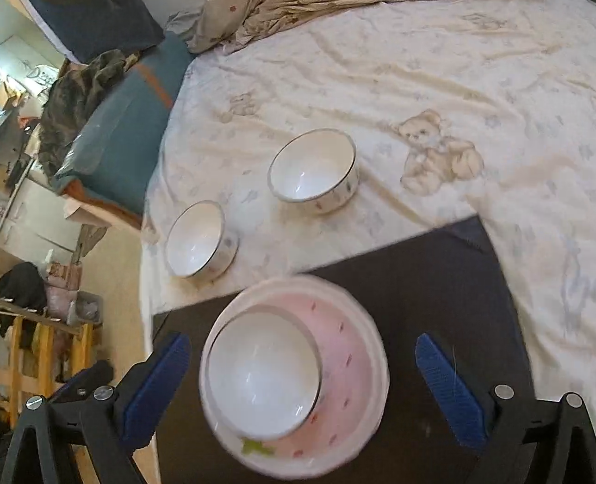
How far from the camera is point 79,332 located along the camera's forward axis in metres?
1.149

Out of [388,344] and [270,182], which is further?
[270,182]

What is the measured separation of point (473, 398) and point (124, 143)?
2.284 feet

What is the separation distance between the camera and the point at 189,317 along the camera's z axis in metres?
0.382

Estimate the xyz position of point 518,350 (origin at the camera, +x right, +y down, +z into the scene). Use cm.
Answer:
(19.9, 9.6, 18.7)

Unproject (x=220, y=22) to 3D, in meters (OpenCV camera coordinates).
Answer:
(-0.293, -0.823, 0.804)

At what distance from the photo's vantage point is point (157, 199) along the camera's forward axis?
0.529 m

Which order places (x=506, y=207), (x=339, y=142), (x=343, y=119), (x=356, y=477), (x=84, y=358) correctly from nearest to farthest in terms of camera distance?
(x=356, y=477)
(x=506, y=207)
(x=339, y=142)
(x=343, y=119)
(x=84, y=358)

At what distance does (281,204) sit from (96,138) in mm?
425

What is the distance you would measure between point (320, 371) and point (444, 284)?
0.488 ft

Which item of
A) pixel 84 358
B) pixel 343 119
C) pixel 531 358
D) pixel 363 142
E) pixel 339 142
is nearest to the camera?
pixel 531 358

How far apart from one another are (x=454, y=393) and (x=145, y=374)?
0.101 meters

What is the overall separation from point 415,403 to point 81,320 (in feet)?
5.620

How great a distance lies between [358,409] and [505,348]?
0.146 m

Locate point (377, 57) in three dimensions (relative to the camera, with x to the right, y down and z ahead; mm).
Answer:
(139, -333, 419)

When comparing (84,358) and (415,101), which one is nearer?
(415,101)

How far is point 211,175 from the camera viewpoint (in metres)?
0.492

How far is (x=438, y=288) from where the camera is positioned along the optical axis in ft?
0.825

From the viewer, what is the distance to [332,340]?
0.855ft

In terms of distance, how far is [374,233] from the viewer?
0.312 meters

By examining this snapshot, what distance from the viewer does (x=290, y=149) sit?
0.364 metres

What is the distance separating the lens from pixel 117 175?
491mm
